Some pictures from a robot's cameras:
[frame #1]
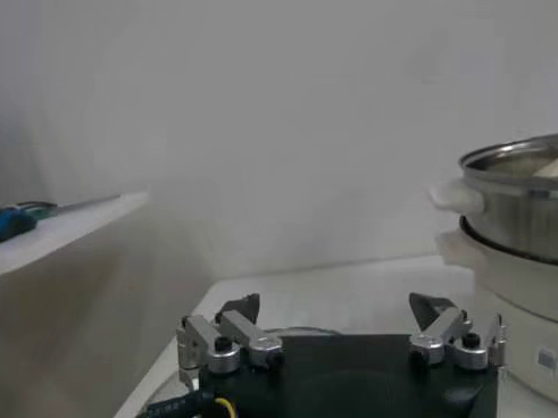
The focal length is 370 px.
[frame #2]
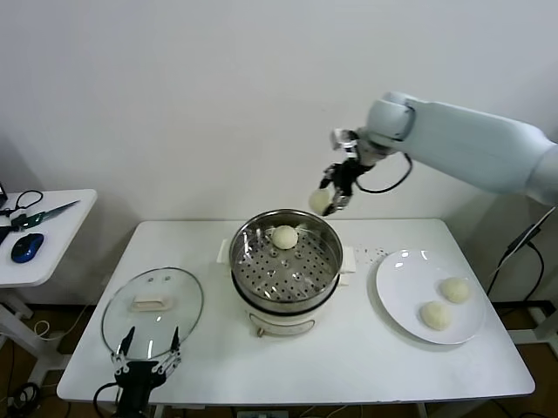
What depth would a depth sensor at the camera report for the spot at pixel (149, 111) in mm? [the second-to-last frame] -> 739 mm
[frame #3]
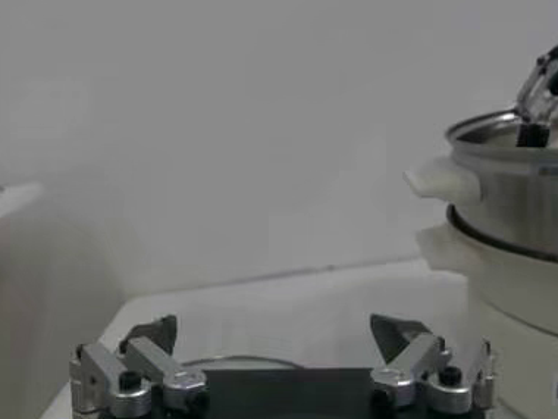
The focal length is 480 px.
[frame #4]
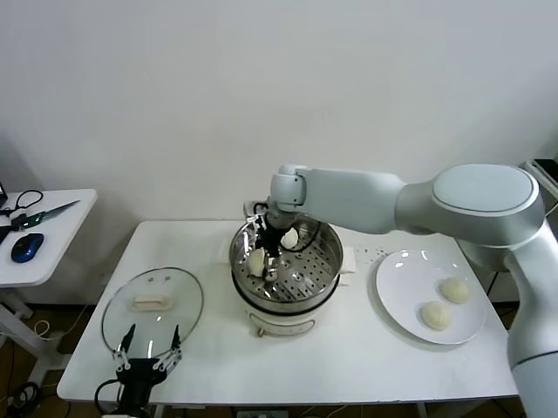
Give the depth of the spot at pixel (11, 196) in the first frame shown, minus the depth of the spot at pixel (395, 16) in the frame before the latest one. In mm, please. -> 168 mm
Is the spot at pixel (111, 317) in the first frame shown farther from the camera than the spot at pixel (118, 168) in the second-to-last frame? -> Yes
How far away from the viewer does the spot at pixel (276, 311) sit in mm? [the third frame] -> 636 mm
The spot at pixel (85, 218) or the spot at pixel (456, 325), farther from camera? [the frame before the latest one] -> The spot at pixel (85, 218)
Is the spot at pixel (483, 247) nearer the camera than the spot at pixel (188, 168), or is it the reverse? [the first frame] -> The spot at pixel (483, 247)
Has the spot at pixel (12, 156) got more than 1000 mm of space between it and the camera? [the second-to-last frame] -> No
